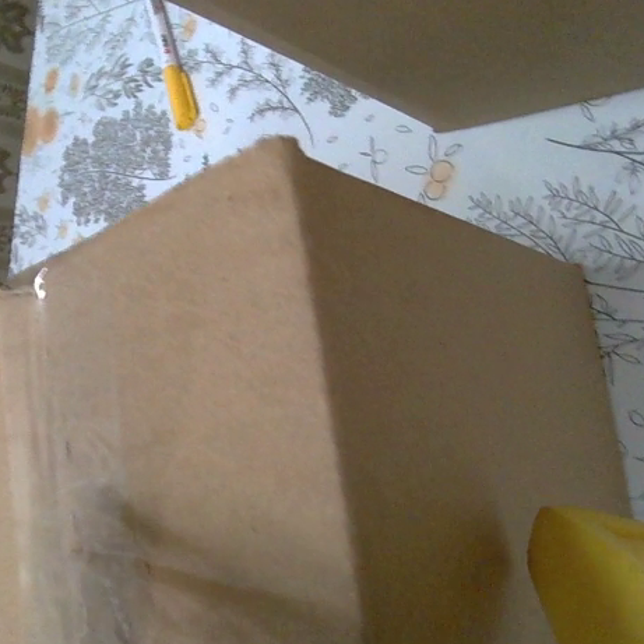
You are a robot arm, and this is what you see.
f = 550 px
How much should the hand move in the plane perpendicular to the gripper's axis to point right at the yellow pen at [178, 91]?
A) 4.5 cm to the right / 6.3 cm down B) 4.5 cm to the right / 6.3 cm up C) 4.5 cm to the left / 6.3 cm down D) 4.5 cm to the left / 6.3 cm up
D
please estimate depth for the yellow pen at [178, 91]
A) 33.6 cm B) 152.0 cm C) 71.5 cm
A
